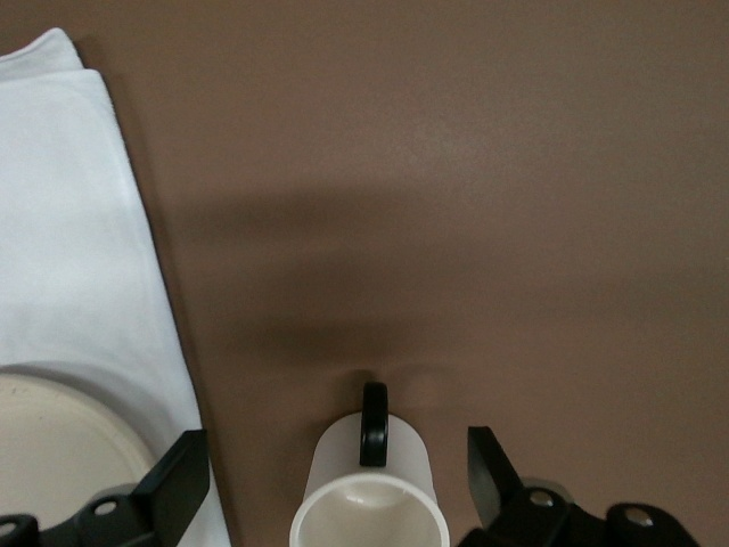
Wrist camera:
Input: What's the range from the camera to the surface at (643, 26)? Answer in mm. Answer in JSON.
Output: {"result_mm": 280}
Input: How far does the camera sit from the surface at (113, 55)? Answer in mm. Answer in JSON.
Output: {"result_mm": 291}
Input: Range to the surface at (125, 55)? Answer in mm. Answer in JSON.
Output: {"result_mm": 291}
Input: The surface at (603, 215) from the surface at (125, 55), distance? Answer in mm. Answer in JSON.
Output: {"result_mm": 342}
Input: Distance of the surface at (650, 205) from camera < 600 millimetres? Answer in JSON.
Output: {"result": true}
